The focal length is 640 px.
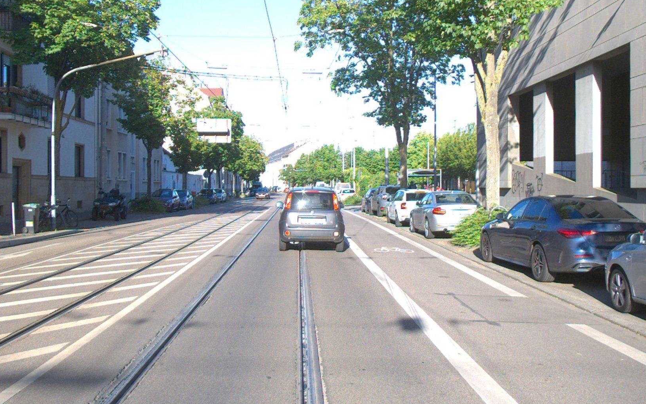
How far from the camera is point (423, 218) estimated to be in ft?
68.6

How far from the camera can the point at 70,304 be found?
27.7 feet

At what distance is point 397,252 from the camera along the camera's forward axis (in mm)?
15572

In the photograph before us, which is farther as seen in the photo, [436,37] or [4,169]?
[4,169]

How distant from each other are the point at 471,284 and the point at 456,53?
10197mm

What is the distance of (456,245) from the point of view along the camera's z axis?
57.0 ft

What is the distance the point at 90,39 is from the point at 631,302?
2061cm

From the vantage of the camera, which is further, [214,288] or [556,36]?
[556,36]

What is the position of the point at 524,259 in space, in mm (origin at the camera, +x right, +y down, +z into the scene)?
(3782, 1028, 12025)

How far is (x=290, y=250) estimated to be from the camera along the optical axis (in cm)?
1544

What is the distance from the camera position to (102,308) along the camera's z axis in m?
8.06

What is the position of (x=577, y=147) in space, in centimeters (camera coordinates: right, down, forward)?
(866, -179, 2177)

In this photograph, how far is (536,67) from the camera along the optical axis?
2504cm

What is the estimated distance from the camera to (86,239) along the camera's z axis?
19.5m

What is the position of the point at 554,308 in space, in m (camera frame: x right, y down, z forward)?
(3.16, 1.38, 8.79)

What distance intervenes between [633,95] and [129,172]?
35023 millimetres

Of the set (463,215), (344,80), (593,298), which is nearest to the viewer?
(593,298)

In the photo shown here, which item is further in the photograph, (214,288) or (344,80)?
(344,80)

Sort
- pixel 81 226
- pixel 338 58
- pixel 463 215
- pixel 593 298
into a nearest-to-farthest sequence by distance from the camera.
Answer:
pixel 593 298 < pixel 463 215 < pixel 81 226 < pixel 338 58

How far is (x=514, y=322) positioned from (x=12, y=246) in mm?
15239

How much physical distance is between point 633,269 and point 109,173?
3652 cm

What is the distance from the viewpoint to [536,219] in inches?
455

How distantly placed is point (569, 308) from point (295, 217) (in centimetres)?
722
